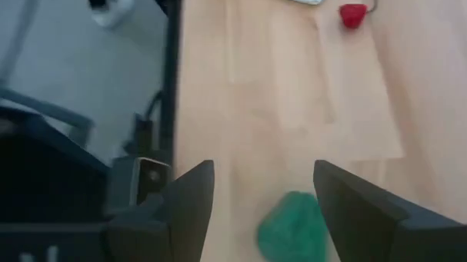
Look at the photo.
Operator: Identify whether the pepper at <292, 227> is left or right of the gripper in the image. Format: JSON
Robot: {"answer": "right"}
Operator: How far away along the pointing direction is the pepper at <292, 227> from the gripper fingertips? Answer in cm. Format: JSON
Robot: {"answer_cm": 2.6}
